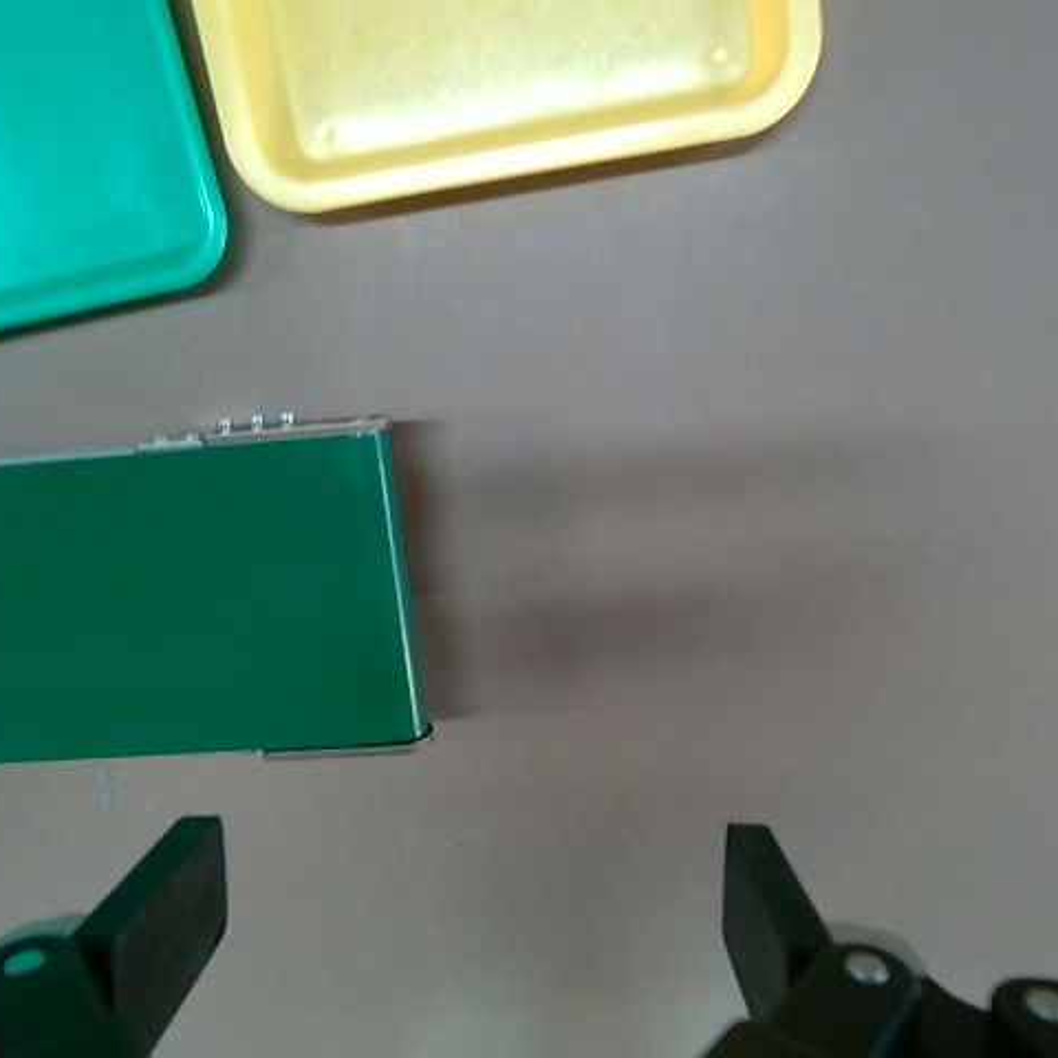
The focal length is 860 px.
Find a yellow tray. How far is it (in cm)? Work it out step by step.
Location: (353, 100)
Edge pixels: (219, 105), (790, 105)
Apparent span = 790 − 219 = 571 px
Actual span ≈ 25.4 cm
Distance = focal length × actual span / apparent span = 860 × 25.4 / 571 = 38.3 cm
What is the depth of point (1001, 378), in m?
0.41
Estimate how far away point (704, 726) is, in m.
0.47
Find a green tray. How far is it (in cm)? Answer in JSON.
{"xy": [192, 594], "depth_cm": 39.3}
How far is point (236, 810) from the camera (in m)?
0.50
